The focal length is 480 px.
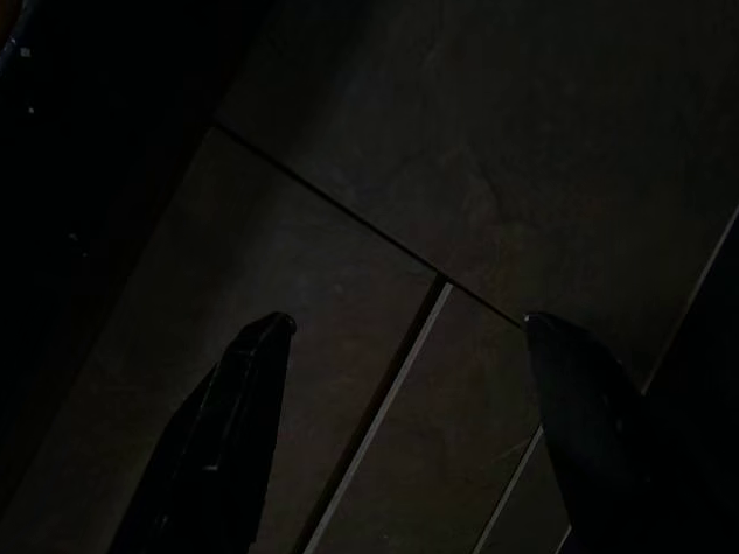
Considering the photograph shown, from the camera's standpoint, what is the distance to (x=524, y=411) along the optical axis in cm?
46.3

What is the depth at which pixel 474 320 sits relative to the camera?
0.379m

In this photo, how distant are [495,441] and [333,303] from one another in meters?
0.242

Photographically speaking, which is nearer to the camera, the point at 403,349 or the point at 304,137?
the point at 304,137

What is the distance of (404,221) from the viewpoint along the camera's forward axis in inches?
12.38

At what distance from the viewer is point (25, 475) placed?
0.249 m

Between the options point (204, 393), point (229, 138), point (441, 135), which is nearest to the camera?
point (204, 393)

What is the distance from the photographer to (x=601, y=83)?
0.376 m

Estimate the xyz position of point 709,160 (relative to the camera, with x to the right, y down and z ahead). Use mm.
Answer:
(379, -130, 531)

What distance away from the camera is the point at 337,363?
33.0cm

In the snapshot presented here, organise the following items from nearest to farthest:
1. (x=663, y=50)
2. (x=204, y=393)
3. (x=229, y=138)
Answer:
(x=204, y=393), (x=229, y=138), (x=663, y=50)

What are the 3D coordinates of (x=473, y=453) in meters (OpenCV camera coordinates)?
(0.094, 0.161, 0.438)

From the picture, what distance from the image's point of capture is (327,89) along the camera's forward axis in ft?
0.861

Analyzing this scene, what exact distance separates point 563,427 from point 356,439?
28.6cm

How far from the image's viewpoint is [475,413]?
419 mm

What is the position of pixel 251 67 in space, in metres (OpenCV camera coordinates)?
(-0.059, -0.105, 0.239)

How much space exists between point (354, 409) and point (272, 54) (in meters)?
0.238

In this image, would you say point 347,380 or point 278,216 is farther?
point 347,380

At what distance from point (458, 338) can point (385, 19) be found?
0.229m

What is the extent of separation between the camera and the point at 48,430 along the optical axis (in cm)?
24.7

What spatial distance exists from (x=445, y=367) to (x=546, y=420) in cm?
28.3

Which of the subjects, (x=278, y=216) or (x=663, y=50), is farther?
(x=663, y=50)

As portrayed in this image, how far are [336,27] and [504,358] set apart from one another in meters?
0.294
